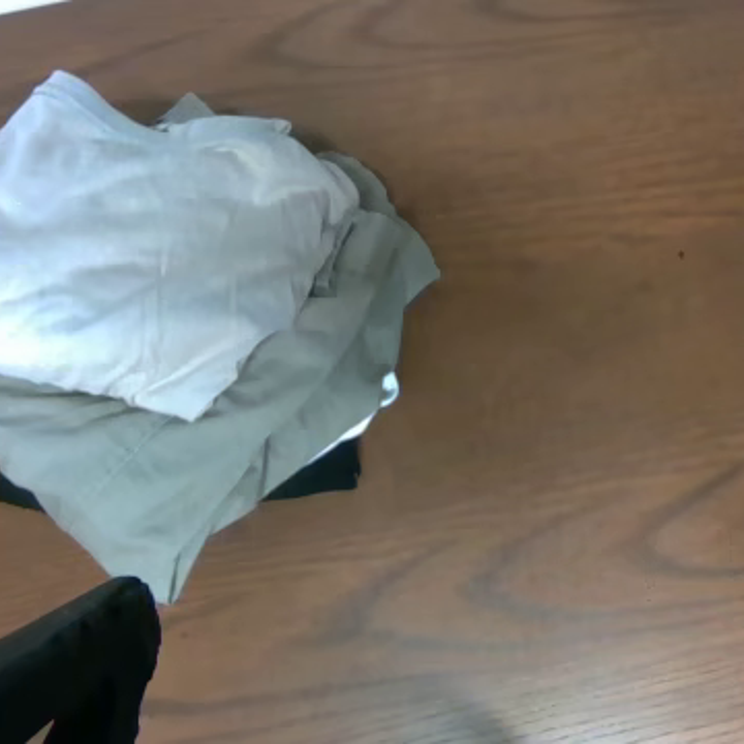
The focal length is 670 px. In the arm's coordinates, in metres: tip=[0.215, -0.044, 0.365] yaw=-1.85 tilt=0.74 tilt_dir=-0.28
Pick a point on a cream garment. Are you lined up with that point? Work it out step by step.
Cream garment: pixel (104, 249)
Going straight down, the gripper lands at: (468, 579)
Error right in the picture ≈ -0.187 m
Error up in the picture ≈ 0.158 m
Picture right, in the arm's axes = (cos(yaw), sin(yaw)) = (cos(-1.85), sin(-1.85)) = (-0.276, -0.961)
Picture up, in the arm's axes = (-sin(yaw), cos(yaw)) = (0.961, -0.276)
Move = error right · picture right + error up · picture up = -0.187 · (-0.276, -0.961) + 0.158 · (0.961, -0.276) = (0.203, 0.136) m
Target = tip + move = (0.215, -0.044) + (0.203, 0.136) = (0.418, 0.092) m
Length of the move = √(0.203² + 0.136²) = 0.244 m
Lined up (within 0.02 m)? 0.244 ≥ 0.02, so no
